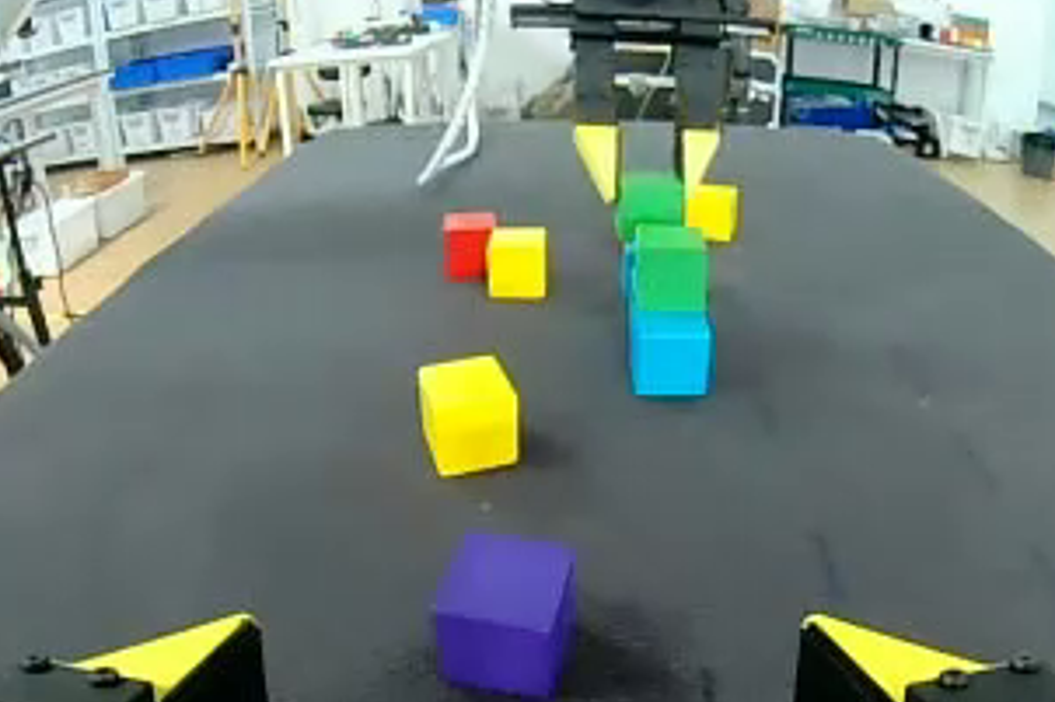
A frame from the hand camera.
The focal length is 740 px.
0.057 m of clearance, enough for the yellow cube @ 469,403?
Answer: yes
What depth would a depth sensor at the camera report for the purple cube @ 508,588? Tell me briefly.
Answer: The camera depth at the purple cube @ 508,588 is 0.175 m.
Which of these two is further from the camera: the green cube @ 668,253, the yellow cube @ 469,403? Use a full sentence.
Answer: As for the green cube @ 668,253 and the yellow cube @ 469,403, the farther away is the green cube.
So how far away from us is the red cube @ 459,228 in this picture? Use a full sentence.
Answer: The distance from the camera to the red cube @ 459,228 comes out to 0.415 m.
